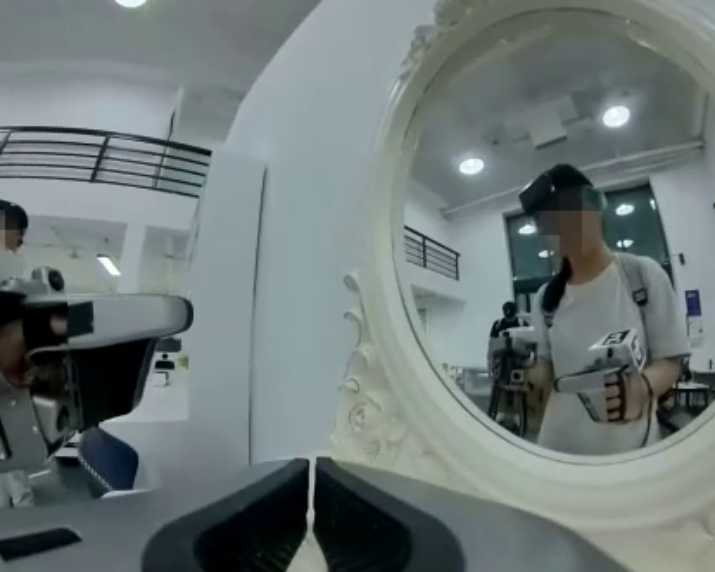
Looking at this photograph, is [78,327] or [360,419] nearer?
[78,327]

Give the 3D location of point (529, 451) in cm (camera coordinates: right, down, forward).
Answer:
(18.0, 15.7, 21.0)

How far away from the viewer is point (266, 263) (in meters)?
0.948

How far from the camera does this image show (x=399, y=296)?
388 millimetres

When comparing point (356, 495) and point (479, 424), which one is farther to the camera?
point (479, 424)

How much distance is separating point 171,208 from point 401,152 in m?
3.371

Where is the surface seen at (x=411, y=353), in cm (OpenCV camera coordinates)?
(7.2, 8.6, 33.1)

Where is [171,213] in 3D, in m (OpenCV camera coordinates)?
(-2.227, -0.978, 2.728)

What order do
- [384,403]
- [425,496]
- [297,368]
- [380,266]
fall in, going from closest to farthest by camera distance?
[425,496]
[384,403]
[380,266]
[297,368]

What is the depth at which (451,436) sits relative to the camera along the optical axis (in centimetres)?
24.9

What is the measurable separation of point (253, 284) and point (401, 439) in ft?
2.869

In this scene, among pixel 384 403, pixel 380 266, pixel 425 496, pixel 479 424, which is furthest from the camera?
pixel 380 266

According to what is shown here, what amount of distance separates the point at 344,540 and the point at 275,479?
3.4cm

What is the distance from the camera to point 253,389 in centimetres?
90.4

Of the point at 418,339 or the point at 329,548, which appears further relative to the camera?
the point at 418,339

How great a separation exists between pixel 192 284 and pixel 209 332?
0.194 metres

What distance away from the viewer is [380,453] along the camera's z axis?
32.7cm

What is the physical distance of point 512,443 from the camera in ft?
0.744

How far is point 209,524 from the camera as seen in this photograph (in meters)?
0.041

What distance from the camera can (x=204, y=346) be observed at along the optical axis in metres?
0.834

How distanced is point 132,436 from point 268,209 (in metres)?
1.005

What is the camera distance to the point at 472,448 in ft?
0.750

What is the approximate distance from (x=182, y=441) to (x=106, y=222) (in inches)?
121.72
